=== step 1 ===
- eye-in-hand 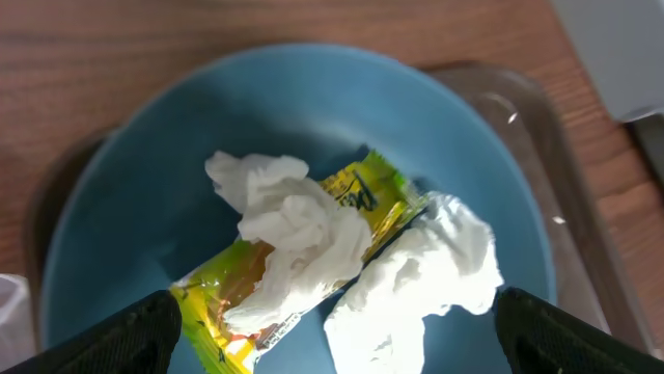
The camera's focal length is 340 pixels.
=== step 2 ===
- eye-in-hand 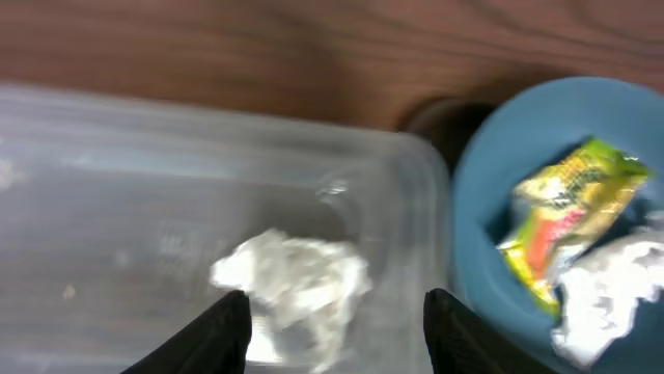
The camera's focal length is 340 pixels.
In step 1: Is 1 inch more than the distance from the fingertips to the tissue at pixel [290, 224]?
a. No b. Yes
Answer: a.
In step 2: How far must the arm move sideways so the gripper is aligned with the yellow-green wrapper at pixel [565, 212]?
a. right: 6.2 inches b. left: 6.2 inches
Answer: a.
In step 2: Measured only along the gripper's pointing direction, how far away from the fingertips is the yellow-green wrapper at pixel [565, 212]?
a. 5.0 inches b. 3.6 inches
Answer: a.
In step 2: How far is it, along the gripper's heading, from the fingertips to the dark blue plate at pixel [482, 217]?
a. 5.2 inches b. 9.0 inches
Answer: a.
